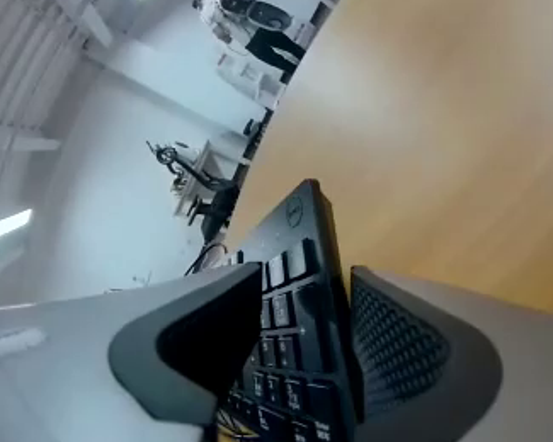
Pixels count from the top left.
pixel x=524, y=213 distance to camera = 0.08 metres
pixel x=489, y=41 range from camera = 0.11 metres
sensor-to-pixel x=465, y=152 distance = 0.12 metres
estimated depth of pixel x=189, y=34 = 3.24 metres
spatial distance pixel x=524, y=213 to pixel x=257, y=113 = 4.22 metres
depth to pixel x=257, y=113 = 3.91 metres
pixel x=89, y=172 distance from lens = 3.60 metres
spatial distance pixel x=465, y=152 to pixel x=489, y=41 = 0.09 metres
